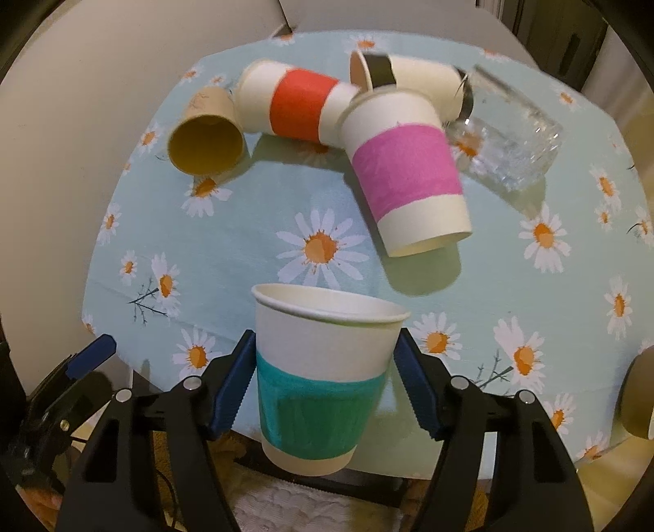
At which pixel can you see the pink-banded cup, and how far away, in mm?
(405, 172), 117 mm

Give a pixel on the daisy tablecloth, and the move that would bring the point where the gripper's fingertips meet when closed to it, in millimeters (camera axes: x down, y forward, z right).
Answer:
(470, 287), offset (-26, 22, 99)

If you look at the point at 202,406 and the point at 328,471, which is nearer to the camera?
the point at 202,406

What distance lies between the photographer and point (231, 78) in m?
0.260

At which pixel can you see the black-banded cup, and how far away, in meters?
(409, 76), 0.128 meters

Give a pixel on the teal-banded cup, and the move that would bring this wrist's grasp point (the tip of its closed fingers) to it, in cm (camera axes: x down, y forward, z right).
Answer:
[321, 368], offset (-0.2, -4.4, -0.2)

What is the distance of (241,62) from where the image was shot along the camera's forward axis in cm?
26.8

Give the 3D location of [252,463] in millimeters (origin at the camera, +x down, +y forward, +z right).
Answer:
(429, 428, -161)

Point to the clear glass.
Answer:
(511, 139)

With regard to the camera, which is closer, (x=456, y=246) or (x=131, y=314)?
(x=456, y=246)

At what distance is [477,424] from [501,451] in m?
0.023

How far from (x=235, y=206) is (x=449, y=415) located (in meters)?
0.208

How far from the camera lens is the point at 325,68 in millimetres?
225

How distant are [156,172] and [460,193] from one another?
1.040ft

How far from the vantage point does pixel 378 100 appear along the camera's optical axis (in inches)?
4.63

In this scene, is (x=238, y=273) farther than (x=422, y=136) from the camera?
Yes

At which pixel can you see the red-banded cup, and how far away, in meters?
[299,107], 0.151 meters

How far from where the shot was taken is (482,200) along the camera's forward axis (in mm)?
161

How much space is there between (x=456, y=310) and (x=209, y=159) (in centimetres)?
24.6

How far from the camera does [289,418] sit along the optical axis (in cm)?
9.1

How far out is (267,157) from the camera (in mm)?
207

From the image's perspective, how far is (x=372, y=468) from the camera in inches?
5.37

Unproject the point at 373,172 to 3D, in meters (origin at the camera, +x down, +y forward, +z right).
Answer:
(-0.055, 0.129, 0.027)
